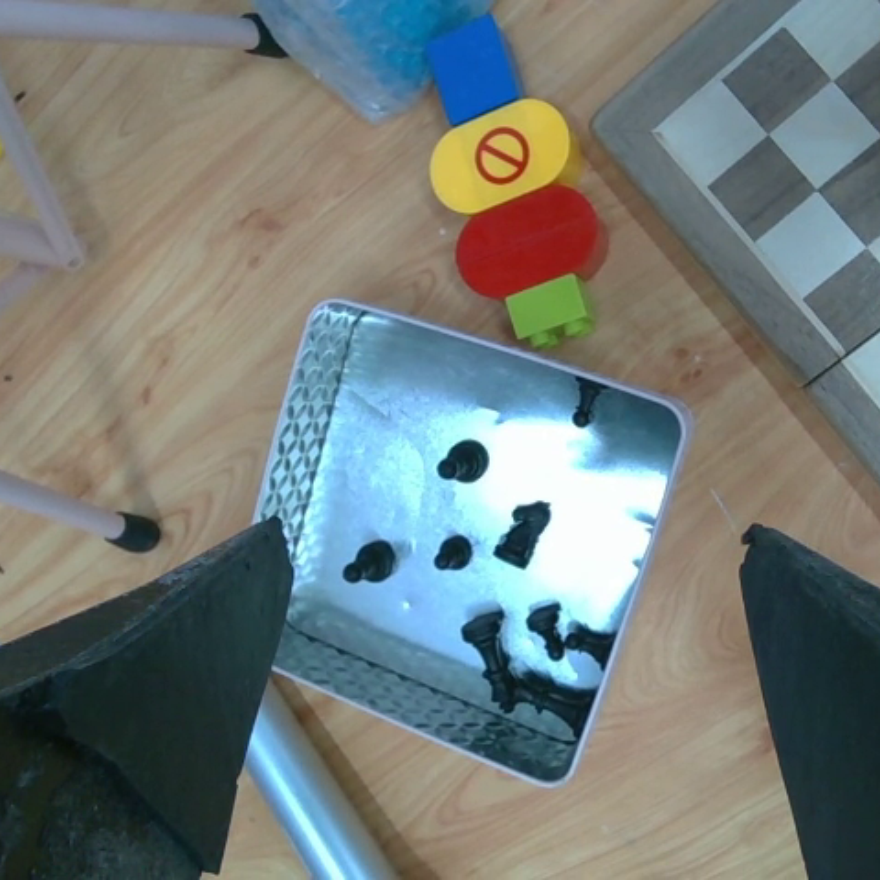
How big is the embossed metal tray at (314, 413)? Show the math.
Real size ~ 17.8 cm
Edge pixels: (387, 720), (509, 349)
Size in the image = sqrt((509 - 387)**2 + (720 - 349)**2) = 391 px
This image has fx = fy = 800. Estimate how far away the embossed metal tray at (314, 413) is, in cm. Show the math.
Distance = focal length * real size / size in the image = 800 * 17.8 / 391 = 36.4 cm
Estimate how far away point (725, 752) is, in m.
0.361
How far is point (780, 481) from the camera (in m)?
0.348
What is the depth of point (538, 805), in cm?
38.6
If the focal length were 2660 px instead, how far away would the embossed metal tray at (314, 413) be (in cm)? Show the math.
Distance = focal length * real size / size in the image = 2660 * 17.8 / 391 = 121.1 cm
